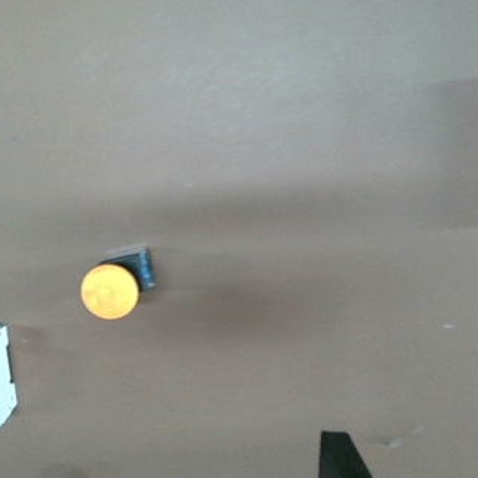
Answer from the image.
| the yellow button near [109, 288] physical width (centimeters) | 4.0 |
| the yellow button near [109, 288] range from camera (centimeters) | 39.3 |
